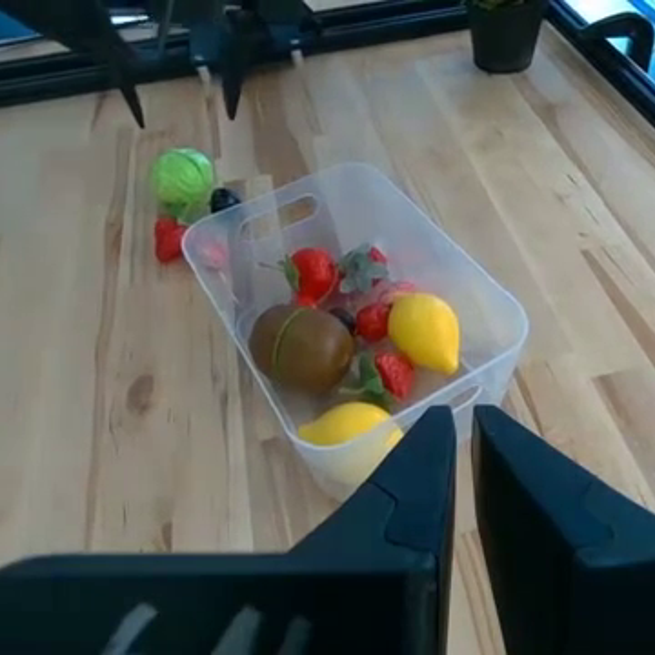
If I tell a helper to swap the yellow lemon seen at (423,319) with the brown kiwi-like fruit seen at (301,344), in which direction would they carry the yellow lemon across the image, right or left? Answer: Left.
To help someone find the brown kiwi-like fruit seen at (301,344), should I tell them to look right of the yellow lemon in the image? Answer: No.
